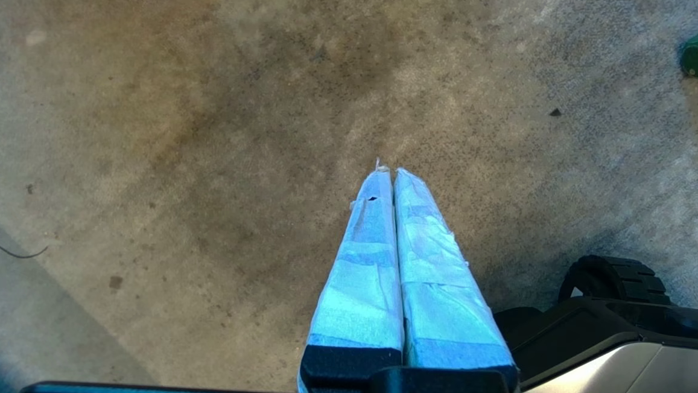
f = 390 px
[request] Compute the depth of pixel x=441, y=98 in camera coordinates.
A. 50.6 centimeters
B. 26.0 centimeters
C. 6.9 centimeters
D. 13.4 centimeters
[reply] A. 50.6 centimeters
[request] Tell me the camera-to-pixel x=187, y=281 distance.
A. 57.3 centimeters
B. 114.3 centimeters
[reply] A. 57.3 centimeters
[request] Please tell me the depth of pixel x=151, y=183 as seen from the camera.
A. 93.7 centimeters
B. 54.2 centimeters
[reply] B. 54.2 centimeters
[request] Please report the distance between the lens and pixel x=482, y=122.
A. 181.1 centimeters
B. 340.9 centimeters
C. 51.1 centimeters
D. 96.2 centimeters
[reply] C. 51.1 centimeters
